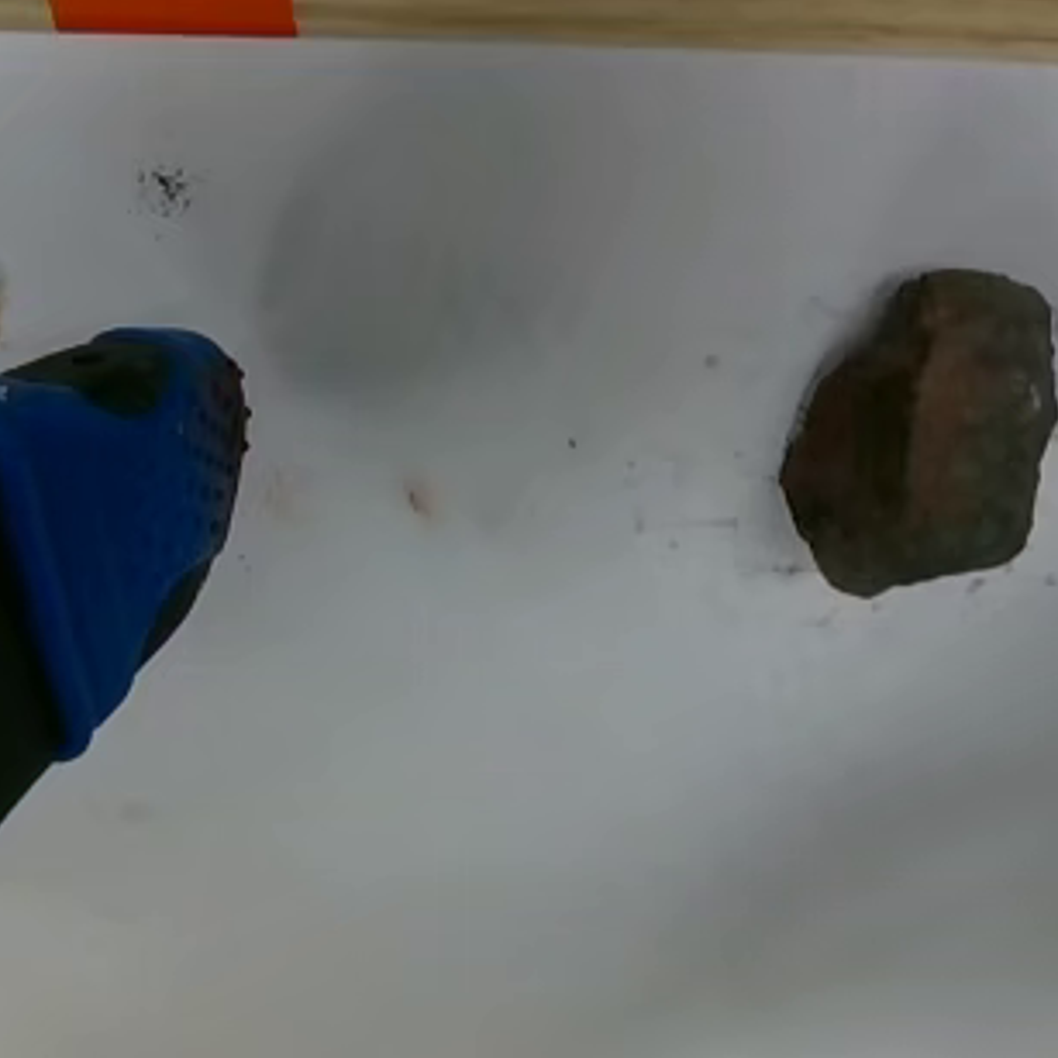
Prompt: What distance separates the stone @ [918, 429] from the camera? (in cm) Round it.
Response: 11 centimeters

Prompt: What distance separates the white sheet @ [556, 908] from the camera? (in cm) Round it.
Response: 16 centimeters

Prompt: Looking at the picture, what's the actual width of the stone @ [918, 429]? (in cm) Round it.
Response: 2 centimeters

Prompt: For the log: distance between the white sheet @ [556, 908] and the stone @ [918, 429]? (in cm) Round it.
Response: 8 centimeters

